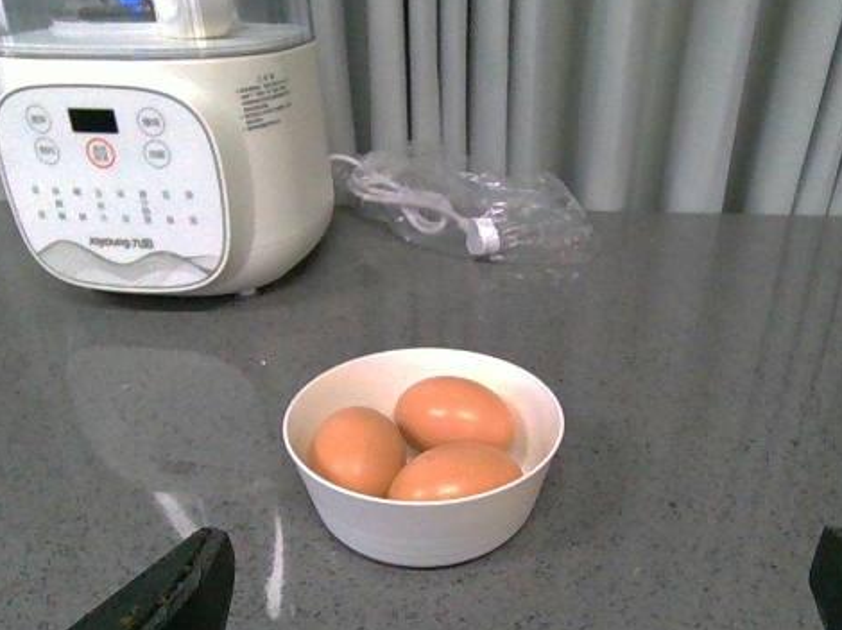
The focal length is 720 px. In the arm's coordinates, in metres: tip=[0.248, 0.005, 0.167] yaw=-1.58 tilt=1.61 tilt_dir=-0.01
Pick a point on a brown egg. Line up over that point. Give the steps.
Brown egg: pixel (455, 469)
Where the gripper would land: below the picture
Gap right in the picture ≈ -0.009 m
Gap up in the picture ≈ 0.152 m
Picture right, in the arm's axes = (cos(yaw), sin(yaw)) = (cos(-1.58), sin(-1.58)) = (-0.009, -1.000)
Picture up, in the arm's axes = (-sin(yaw), cos(yaw)) = (1.000, -0.009)
Move = gap right * picture right + gap up * picture up = -0.009 * (-0.009, -1.000) + 0.152 * (1.000, -0.009) = (0.152, 0.008) m
Target = tip + move = (0.248, 0.005) + (0.152, 0.008) = (0.400, 0.013) m
Distance to move = sqrt(0.152^2 + 0.008^2) = 0.152 m
Lined up already (within 0.02 m)? 0.152 >= 0.02, so no
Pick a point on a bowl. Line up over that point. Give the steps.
Bowl: pixel (459, 530)
Where the gripper would land: below the picture
Gap right in the picture ≈ -0.008 m
Gap up in the picture ≈ 0.136 m
Picture right, in the arm's axes = (cos(yaw), sin(yaw)) = (cos(-1.58), sin(-1.58)) = (-0.009, -1.000)
Picture up, in the arm's axes = (-sin(yaw), cos(yaw)) = (1.000, -0.009)
Move = gap right * picture right + gap up * picture up = -0.008 * (-0.009, -1.000) + 0.136 * (1.000, -0.009) = (0.136, 0.007) m
Target = tip + move = (0.248, 0.005) + (0.136, 0.007) = (0.384, 0.012) m
Distance to move = sqrt(0.136^2 + 0.007^2) = 0.136 m
Lined up already (within 0.02 m)? 0.136 >= 0.02, so no
